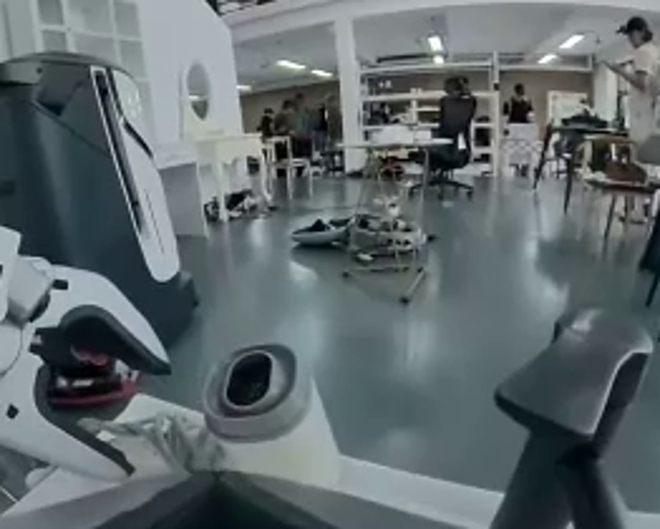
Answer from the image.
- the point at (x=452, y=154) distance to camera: 371.3 cm
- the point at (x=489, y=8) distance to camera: 443.1 cm
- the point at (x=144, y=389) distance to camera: 107.1 cm
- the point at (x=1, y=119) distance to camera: 67.9 cm
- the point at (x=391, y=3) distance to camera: 446.3 cm
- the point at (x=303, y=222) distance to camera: 303.1 cm
